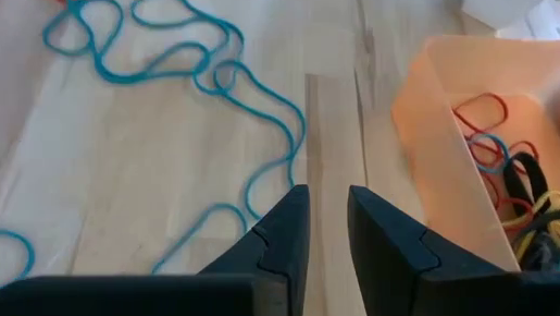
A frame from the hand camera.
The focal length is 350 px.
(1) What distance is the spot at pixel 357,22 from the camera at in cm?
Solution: 32.2 centimeters.
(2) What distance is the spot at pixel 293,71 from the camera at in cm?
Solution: 28.2 centimeters.
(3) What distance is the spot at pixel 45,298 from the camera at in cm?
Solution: 3.5 centimeters.
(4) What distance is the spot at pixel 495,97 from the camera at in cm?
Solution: 31.1 centimeters.
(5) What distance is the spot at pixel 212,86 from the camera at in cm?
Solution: 26.1 centimeters.
